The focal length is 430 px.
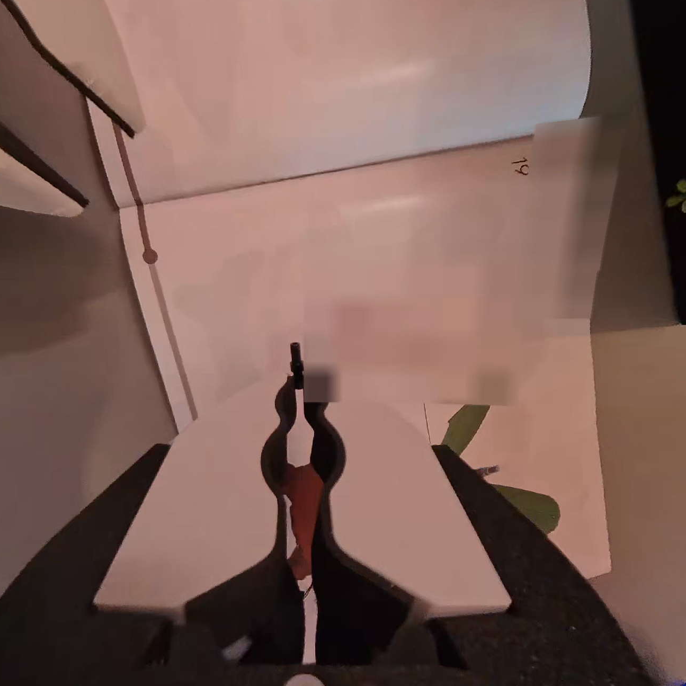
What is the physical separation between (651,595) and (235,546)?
9.31 inches

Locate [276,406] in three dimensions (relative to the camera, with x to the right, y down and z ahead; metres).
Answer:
(-0.017, 0.017, 0.106)

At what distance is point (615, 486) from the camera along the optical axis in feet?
0.657

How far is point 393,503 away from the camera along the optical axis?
77 mm

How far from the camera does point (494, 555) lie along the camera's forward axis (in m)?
0.069

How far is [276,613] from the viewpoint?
0.527 ft

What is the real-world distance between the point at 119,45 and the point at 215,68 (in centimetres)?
6.6

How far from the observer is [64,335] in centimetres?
14.8

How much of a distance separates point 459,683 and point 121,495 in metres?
0.064

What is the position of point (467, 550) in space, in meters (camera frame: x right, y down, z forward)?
(0.021, 0.035, 0.069)

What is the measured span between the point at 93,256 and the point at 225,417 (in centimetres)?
9.4

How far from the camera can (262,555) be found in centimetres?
6.4

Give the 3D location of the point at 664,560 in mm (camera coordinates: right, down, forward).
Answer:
(155, 107, 207)

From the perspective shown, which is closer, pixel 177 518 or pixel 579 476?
pixel 177 518

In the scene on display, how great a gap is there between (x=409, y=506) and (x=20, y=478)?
14.9cm

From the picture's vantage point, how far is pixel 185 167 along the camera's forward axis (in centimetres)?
15.8

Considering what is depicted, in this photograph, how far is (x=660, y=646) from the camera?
8.14 inches

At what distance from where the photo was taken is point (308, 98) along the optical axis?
0.167 m
